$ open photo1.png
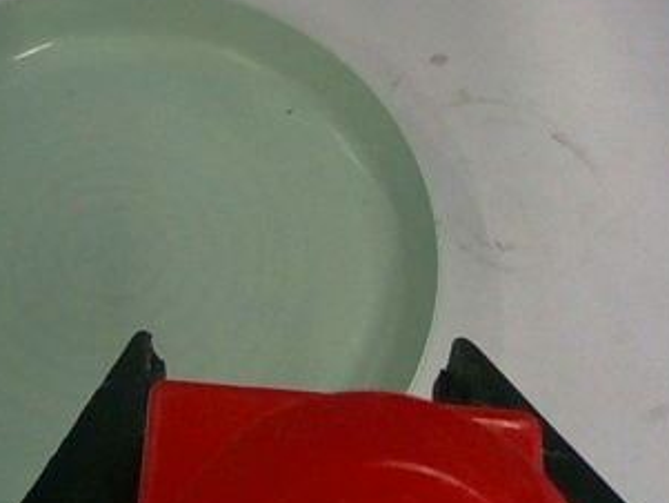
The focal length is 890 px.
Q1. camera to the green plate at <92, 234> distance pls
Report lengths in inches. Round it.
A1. 10

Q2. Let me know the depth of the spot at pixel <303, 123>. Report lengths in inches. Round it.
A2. 11

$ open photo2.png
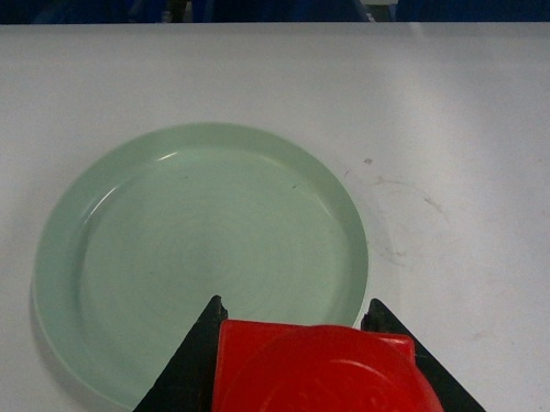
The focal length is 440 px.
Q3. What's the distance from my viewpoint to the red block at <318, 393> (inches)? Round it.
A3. 2

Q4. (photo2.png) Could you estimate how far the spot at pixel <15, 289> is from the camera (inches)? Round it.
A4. 9

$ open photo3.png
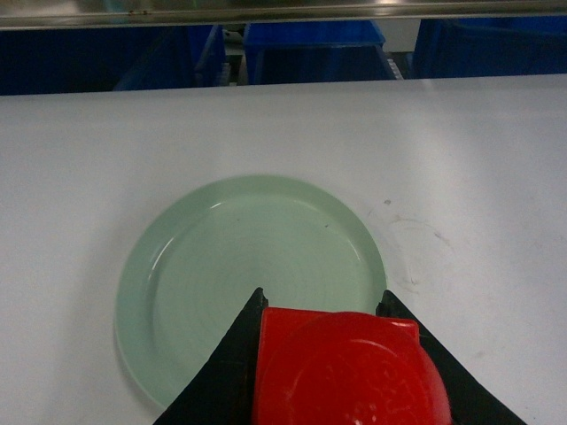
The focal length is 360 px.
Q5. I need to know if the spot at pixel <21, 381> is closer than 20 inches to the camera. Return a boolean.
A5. true

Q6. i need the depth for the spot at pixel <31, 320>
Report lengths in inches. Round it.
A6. 10

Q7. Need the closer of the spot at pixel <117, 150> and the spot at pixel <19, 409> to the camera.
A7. spot at pixel <19, 409>

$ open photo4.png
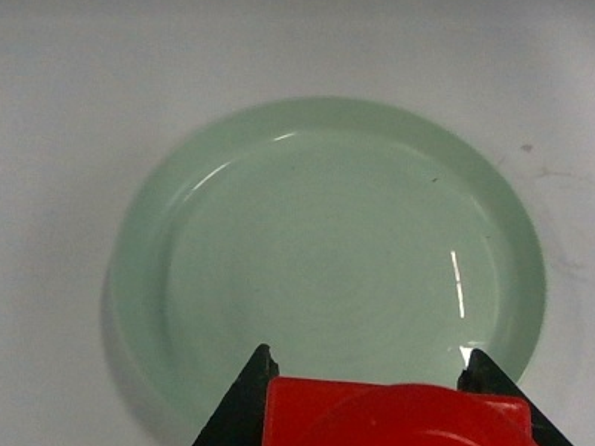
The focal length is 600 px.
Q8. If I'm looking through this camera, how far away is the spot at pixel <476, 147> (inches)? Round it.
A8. 13

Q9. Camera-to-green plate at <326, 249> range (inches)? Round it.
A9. 11

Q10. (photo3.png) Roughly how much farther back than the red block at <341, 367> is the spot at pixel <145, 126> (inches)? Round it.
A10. 12

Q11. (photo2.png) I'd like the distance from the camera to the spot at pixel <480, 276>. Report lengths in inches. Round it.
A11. 11

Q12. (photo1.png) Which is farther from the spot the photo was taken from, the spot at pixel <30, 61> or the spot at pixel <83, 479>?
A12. spot at pixel <30, 61>

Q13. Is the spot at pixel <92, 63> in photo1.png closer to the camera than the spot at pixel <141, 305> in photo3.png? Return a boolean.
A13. false

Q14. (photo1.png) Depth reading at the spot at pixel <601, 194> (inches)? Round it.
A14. 12

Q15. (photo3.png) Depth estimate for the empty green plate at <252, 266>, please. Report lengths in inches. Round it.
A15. 11

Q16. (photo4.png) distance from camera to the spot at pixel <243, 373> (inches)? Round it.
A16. 3

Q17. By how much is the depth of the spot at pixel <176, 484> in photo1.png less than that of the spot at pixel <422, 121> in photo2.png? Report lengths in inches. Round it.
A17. 11

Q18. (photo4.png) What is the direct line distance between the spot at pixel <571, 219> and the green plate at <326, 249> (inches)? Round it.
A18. 5

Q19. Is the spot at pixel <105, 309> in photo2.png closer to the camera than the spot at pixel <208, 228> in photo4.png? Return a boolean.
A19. true

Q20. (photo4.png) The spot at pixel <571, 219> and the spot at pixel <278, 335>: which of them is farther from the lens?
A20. spot at pixel <571, 219>

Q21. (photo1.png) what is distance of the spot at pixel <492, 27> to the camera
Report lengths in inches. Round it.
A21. 13

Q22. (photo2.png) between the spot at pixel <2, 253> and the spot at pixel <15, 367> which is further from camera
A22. spot at pixel <2, 253>

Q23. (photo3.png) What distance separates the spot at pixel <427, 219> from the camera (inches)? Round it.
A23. 12

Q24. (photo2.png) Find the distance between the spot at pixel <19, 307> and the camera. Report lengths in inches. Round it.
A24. 9

